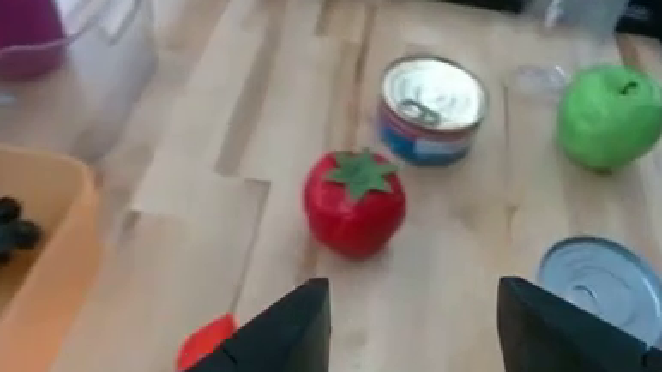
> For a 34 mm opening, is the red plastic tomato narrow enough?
nope
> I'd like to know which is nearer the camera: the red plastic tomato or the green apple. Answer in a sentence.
It's the red plastic tomato.
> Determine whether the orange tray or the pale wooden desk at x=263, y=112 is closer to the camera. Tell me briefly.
Going with the orange tray.
